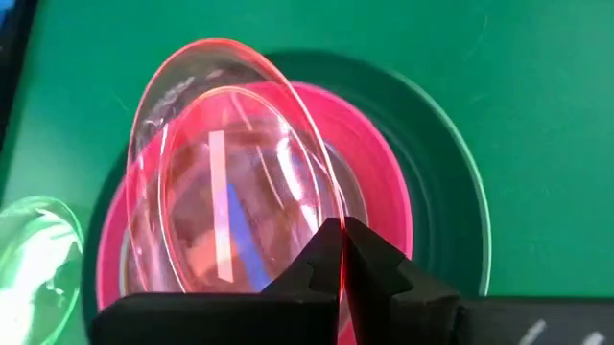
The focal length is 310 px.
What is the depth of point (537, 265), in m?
0.176
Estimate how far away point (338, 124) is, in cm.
18.4
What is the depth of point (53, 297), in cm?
27.0
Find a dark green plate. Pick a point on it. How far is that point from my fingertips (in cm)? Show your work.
Where the fingertips would meet: at (338, 229), depth ≈ 11.0 cm
Dark green plate: at (416, 127), depth ≈ 18.4 cm
Ahead = object depth − fingertip depth = 18.4 − 11.0 = 7.4 cm
Right of the fingertips ≈ 5.3 cm
Down from the fingertips ≈ -4.7 cm
Total distance = √(ahead² + right² + down²) = √(7.4² + 5.3² + (-4.7)²) = 10.2 cm
